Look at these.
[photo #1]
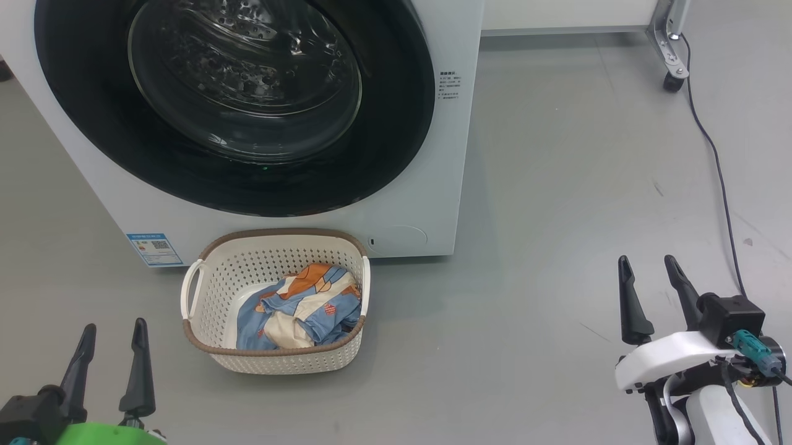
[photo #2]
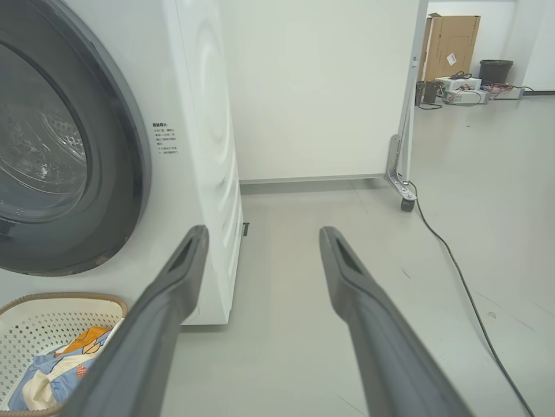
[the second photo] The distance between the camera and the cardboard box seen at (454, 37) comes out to 2.6 m.
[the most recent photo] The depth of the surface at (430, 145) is 1.6 m.
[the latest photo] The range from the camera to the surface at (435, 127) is 1.9 m.
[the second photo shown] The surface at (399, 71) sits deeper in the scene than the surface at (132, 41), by 0.6 m.
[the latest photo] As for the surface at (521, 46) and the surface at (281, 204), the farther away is the surface at (521, 46).
